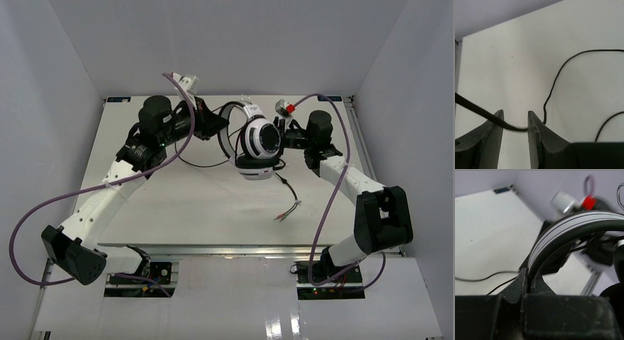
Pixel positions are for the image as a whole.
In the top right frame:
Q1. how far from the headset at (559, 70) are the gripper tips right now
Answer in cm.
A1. 35.6

